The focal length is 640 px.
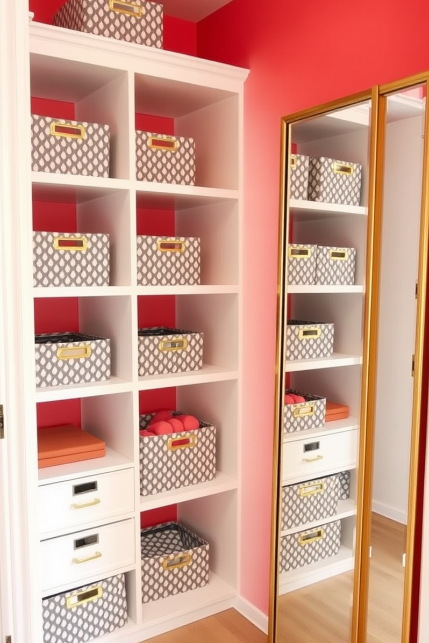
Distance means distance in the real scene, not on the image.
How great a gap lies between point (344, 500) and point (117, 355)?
100cm

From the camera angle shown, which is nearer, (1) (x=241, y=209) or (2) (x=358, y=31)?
(2) (x=358, y=31)

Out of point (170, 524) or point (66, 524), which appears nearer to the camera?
point (66, 524)

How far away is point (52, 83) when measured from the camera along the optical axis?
2.38 meters

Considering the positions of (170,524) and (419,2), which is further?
(170,524)

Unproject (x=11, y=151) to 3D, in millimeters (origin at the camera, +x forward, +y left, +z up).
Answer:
(1636, 520, 436)

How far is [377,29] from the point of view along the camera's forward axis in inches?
79.1

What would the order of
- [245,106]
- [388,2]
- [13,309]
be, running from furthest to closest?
1. [245,106]
2. [388,2]
3. [13,309]

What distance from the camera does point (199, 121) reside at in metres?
2.82

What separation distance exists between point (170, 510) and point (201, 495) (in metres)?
0.55

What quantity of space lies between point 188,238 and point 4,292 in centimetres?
103

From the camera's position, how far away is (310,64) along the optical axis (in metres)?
2.27

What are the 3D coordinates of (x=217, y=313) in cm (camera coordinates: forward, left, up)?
(276, -1, 3)

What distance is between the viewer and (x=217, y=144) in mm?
2711

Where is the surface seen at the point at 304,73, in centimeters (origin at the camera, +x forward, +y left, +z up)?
(230, -32, 88)

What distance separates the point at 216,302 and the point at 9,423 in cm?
127

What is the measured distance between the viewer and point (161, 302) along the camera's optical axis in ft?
9.77

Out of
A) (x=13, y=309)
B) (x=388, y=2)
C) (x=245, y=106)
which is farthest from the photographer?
(x=245, y=106)

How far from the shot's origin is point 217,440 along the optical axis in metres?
2.81

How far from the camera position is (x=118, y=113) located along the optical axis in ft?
7.68

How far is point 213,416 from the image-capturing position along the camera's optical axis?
9.29 ft

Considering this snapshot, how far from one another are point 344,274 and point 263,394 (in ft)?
2.28

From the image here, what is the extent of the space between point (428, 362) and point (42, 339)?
4.79 feet
